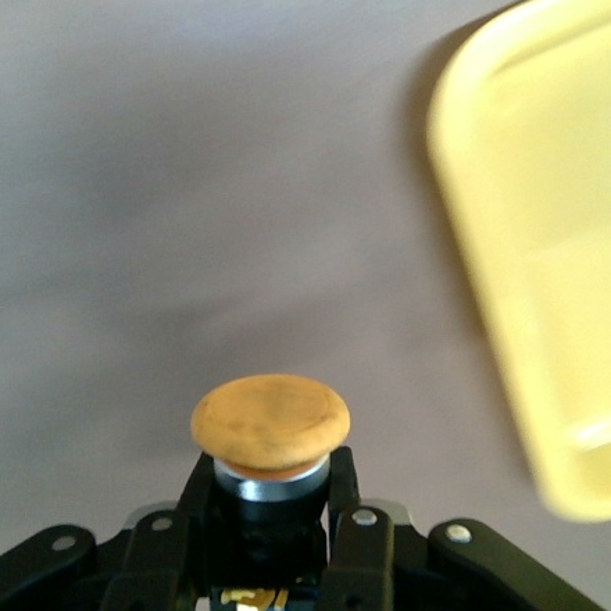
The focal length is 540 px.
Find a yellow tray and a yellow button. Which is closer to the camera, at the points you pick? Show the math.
Yellow tray: at (590, 118), depth ~ 22.0 cm
Yellow button: at (267, 424), depth ~ 12.4 cm
Compare the depths: 12.4 < 22.0
Closer: yellow button
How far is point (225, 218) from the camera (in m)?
0.226
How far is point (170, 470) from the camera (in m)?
0.286
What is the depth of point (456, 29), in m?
0.199
